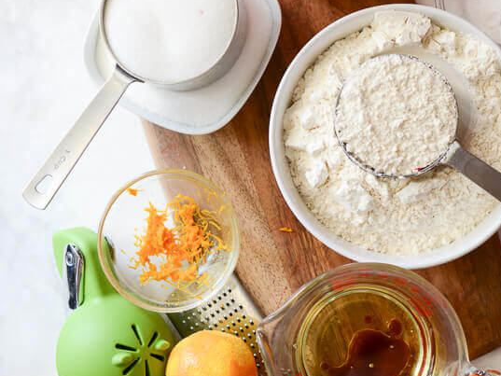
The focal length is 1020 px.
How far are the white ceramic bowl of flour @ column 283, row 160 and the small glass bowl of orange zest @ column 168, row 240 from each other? 102 mm.
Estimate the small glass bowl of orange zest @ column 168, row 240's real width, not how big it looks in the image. 101 mm.
